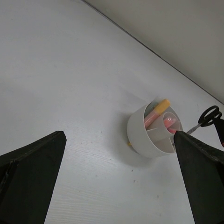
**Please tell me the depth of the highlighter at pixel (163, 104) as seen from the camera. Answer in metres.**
0.454 m

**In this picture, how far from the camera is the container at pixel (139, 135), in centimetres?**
45.1 cm

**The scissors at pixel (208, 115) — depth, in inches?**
17.7 in

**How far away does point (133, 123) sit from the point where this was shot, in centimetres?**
47.4 cm

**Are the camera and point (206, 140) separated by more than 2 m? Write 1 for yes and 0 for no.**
0

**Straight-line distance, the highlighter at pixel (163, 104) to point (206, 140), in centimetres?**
39.1 cm

